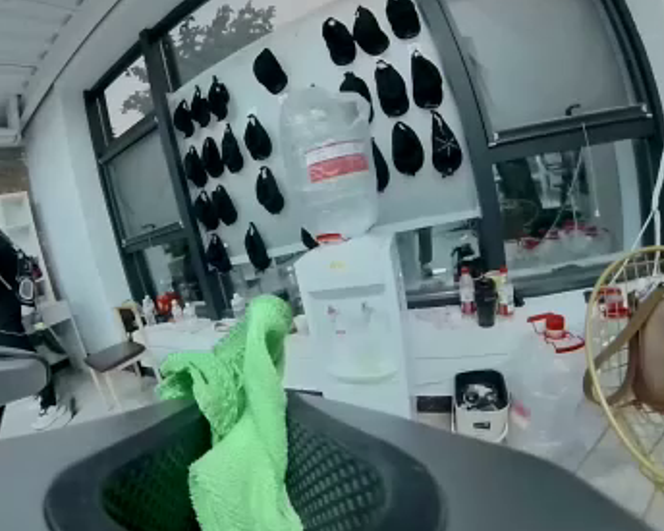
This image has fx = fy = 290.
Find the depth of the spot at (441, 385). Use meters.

Approx. 1.212 m

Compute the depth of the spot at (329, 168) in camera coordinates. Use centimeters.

Approx. 82.8 cm

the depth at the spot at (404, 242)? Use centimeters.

Approx. 152.4 cm

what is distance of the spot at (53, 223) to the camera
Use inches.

Approx. 74.3 in

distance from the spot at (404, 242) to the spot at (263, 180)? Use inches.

Approx. 32.2 in

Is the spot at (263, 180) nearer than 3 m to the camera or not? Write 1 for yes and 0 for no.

1

